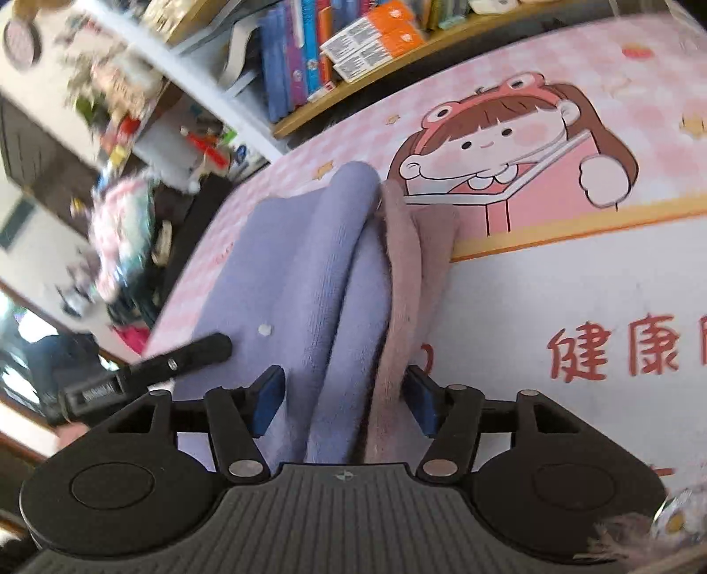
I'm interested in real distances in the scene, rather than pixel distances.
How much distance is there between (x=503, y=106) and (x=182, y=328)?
1.661 feet

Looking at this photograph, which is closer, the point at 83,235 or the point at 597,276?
the point at 597,276

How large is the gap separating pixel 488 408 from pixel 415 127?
32.0cm

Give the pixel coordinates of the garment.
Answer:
[344, 273]

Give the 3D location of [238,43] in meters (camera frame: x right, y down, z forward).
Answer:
(-0.179, -0.435, 0.431)

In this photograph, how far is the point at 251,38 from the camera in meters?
0.436

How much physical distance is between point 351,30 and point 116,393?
517 mm

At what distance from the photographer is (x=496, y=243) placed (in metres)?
0.178

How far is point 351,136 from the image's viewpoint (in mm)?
422

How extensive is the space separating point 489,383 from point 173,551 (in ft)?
0.466

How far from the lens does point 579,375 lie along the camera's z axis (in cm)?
11.1

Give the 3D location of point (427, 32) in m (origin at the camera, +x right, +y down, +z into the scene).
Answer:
(0.133, -0.404, 0.379)

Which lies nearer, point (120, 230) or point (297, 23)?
point (297, 23)

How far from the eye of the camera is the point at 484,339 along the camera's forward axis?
0.153 meters

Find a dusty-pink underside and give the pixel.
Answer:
(402, 264)

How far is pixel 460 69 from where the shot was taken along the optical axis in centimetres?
33.4

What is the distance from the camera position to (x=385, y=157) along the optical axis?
32.5 cm

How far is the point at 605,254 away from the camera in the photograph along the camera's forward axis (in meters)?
0.126

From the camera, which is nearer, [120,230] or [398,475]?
[398,475]
